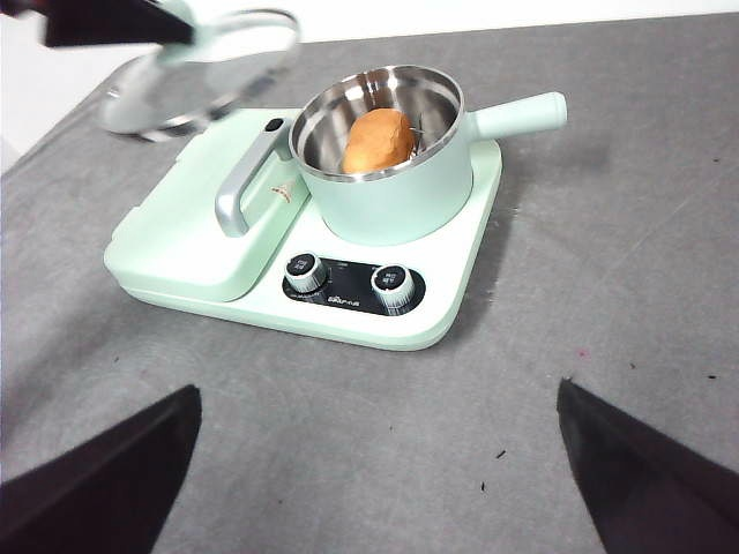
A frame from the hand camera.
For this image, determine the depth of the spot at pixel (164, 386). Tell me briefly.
The spot at pixel (164, 386) appears at a camera distance of 50.4 centimetres.
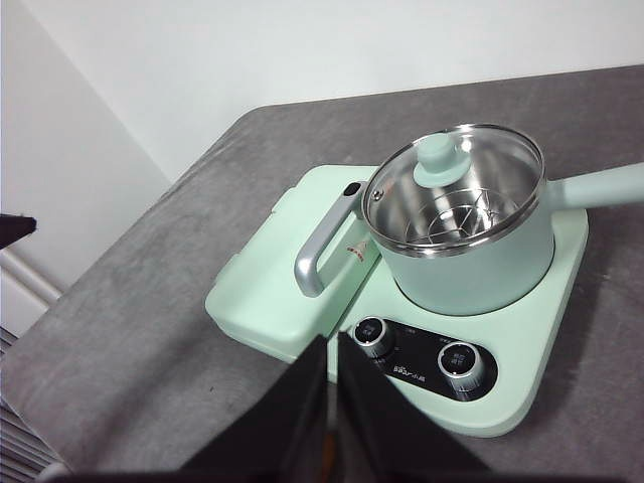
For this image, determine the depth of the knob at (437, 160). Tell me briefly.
The knob at (437, 160) appears at a camera distance of 36.8 centimetres.
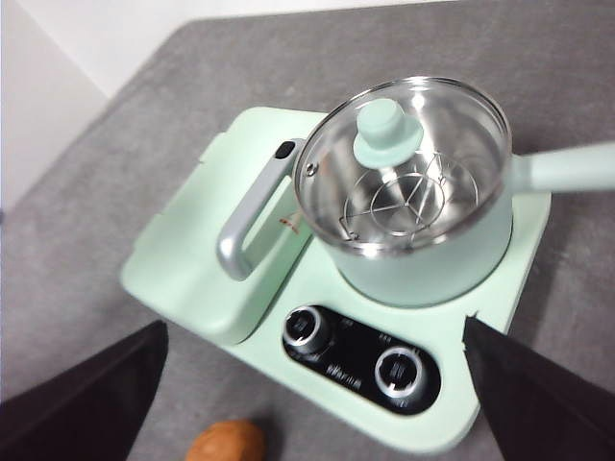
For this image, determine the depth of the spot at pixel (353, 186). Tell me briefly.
The spot at pixel (353, 186) appears at a camera distance of 33.6 centimetres.
